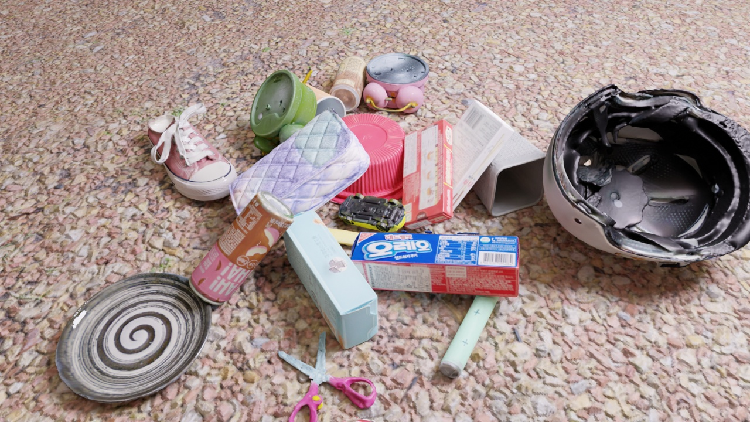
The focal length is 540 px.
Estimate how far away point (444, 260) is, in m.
0.648
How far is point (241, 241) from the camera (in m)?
0.640
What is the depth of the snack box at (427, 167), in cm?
77.8
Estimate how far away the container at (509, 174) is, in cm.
81.1
